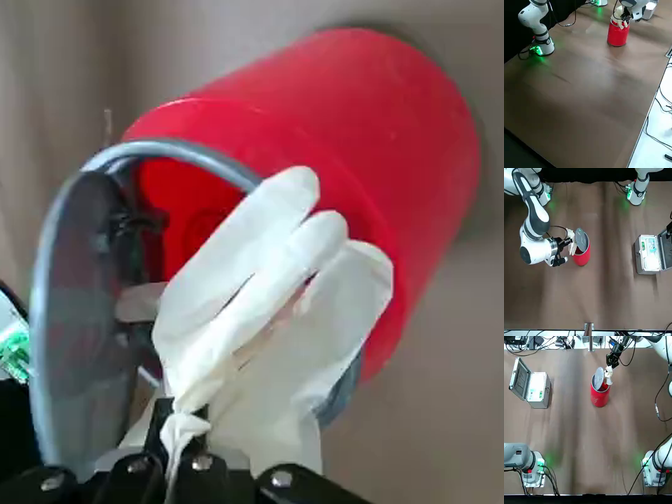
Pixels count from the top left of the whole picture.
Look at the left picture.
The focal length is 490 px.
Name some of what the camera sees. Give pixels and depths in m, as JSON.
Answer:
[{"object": "gloves", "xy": [266, 310], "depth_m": 0.154}]

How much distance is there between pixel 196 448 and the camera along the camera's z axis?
118mm

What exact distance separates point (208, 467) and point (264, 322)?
0.186ft

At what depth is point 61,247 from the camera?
171 millimetres

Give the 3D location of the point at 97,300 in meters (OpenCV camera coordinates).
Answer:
(-0.069, 0.022, 0.211)

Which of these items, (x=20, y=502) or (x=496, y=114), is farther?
(x=496, y=114)

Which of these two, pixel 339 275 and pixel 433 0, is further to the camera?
pixel 433 0

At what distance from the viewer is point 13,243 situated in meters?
0.74

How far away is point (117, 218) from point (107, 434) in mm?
99

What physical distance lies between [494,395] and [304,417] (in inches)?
13.07

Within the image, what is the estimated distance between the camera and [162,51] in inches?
16.38

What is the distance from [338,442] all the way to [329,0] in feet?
1.48

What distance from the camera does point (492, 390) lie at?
41.8 centimetres

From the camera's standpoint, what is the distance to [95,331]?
205 mm

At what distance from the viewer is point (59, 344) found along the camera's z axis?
0.552ft

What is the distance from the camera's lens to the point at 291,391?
0.501 feet

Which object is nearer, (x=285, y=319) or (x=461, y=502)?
(x=285, y=319)

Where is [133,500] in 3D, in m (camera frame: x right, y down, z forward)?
(-0.023, 0.048, 0.092)
